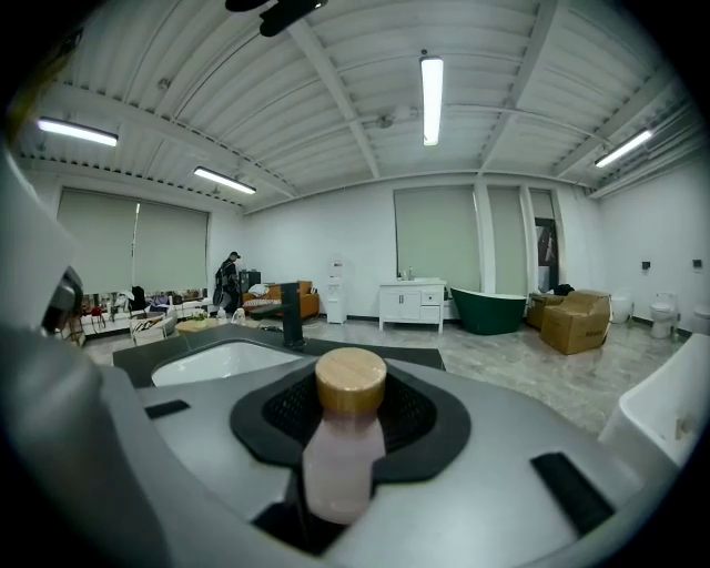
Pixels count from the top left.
<question>Depth estimate for the spot at [262, 262], please. Use m. A rough figure will do. Just the number.</question>
<answer>4.1</answer>
<question>What's the distance from my viewpoint to the spot at [424, 231]? Use m. A rough figure will do. Just the number.</question>
<answer>2.9</answer>
<question>What's the camera's distance to the spot at [211, 265]? Use m. A rough figure will do. Just the number.</question>
<answer>3.4</answer>
